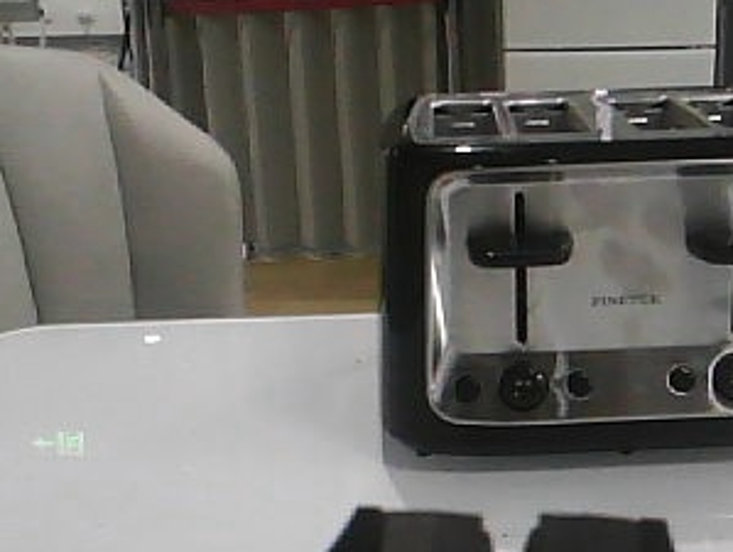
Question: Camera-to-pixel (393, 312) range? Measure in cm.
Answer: 63.6

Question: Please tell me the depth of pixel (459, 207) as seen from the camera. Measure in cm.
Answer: 61.4

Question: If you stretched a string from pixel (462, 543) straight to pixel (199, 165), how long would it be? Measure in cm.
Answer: 151.6

